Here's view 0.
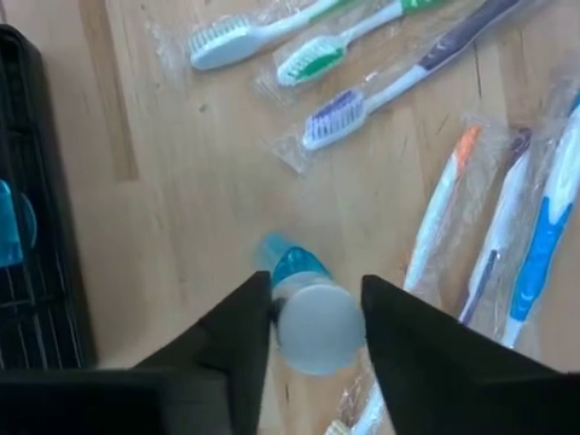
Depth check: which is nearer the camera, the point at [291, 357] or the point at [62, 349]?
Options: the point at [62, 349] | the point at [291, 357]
the point at [291, 357]
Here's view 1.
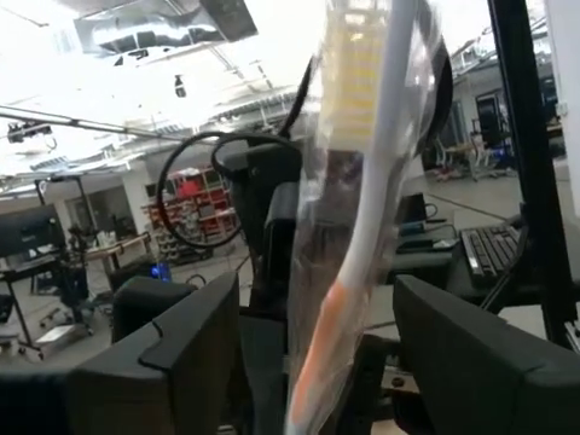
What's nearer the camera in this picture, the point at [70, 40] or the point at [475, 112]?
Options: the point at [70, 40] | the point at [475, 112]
the point at [70, 40]
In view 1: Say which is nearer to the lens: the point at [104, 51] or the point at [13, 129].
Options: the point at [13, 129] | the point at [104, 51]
the point at [104, 51]
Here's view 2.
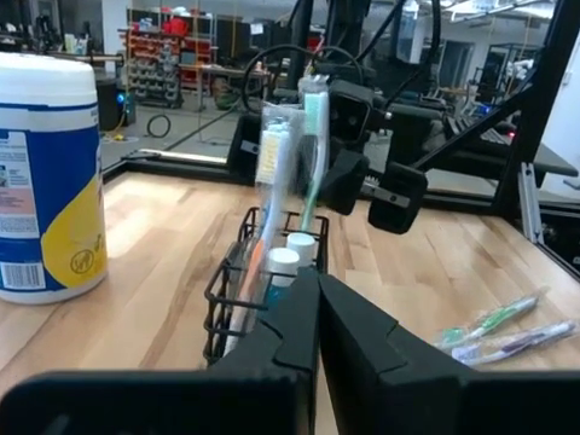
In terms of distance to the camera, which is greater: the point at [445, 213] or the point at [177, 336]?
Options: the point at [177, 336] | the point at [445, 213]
the point at [445, 213]
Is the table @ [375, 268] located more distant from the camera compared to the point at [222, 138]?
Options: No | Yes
No
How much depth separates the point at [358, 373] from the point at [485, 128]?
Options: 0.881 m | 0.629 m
0.629 m
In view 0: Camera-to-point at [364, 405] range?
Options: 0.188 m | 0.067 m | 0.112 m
0.188 m
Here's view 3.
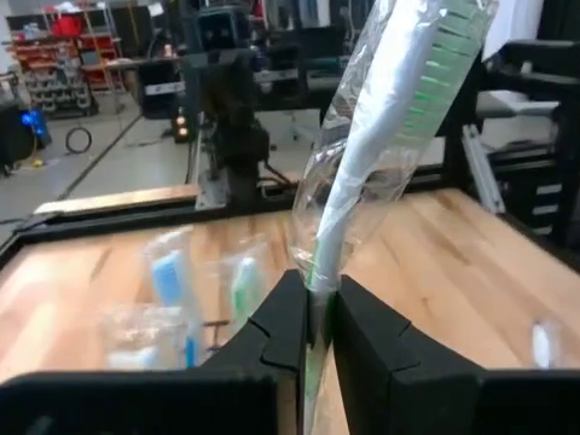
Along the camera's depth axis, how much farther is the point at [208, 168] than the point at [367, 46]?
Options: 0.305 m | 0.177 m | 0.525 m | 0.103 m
0.525 m
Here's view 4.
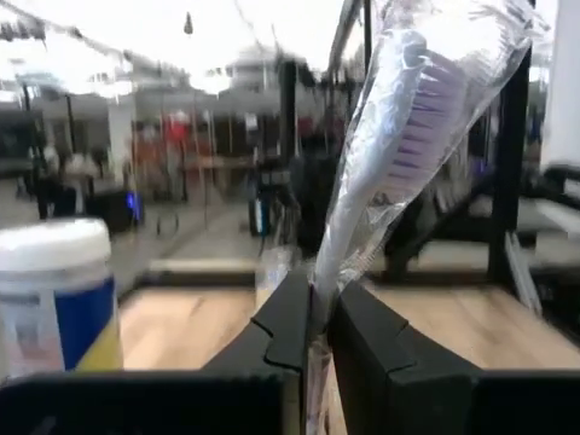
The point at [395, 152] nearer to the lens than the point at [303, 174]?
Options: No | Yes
Yes
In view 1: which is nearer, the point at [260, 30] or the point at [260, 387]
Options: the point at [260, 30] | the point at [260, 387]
the point at [260, 387]
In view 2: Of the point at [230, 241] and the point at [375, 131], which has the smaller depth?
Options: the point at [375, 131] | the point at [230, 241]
the point at [375, 131]
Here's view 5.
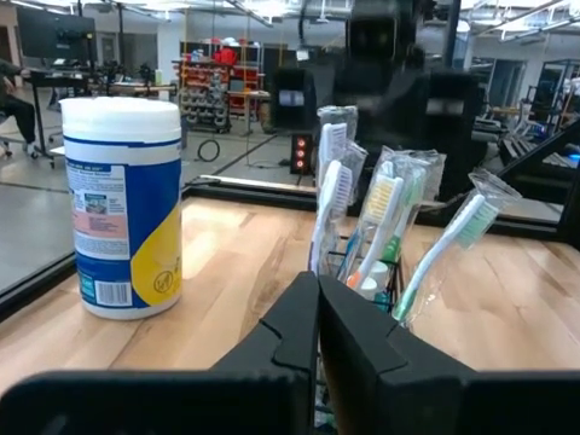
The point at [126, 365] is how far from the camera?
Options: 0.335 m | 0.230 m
0.335 m
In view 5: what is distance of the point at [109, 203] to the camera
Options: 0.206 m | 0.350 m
0.350 m
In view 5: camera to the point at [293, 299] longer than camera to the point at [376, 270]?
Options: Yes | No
No
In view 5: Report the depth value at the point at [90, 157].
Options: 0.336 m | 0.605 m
0.336 m
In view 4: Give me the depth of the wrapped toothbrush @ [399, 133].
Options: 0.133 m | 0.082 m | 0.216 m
0.082 m
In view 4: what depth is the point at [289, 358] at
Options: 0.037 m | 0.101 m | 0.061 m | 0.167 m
0.061 m
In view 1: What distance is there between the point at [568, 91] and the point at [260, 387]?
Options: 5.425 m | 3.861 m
3.861 m
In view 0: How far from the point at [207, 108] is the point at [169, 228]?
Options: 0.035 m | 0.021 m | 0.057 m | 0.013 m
0.057 m
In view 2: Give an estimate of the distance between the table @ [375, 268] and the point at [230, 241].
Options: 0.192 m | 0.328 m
0.192 m
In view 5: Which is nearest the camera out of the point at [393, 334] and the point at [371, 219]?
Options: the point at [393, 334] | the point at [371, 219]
the point at [393, 334]
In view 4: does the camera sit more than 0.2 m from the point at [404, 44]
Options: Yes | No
No
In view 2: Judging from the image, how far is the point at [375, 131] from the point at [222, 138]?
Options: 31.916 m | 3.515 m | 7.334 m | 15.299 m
3.515 m
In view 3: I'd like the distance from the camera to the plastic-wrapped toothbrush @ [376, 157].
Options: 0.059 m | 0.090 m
0.090 m
